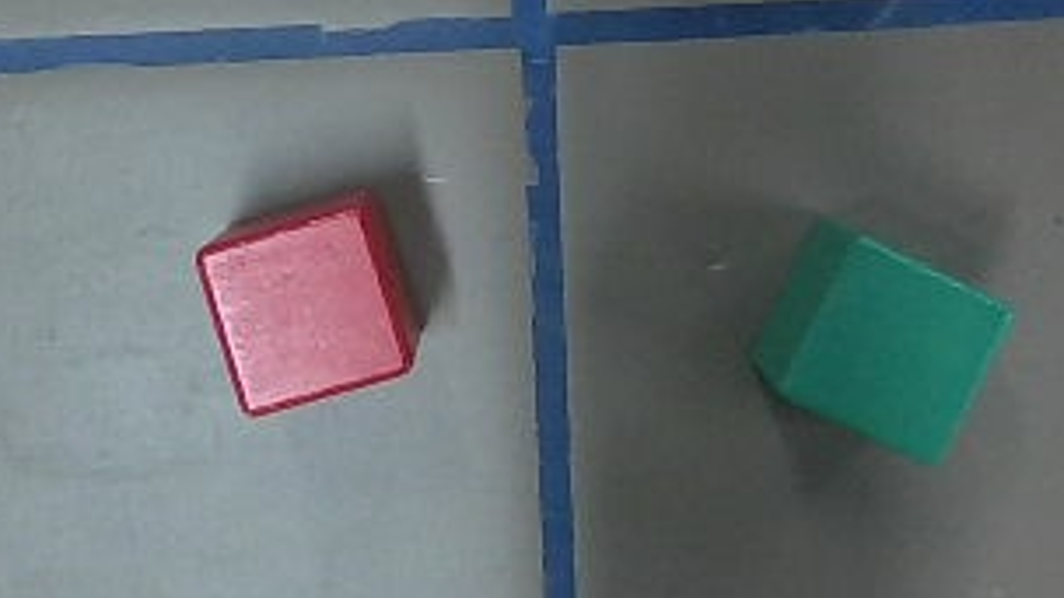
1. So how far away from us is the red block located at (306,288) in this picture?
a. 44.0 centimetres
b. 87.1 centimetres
a.
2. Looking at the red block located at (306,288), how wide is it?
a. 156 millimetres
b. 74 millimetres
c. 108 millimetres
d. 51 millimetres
d.
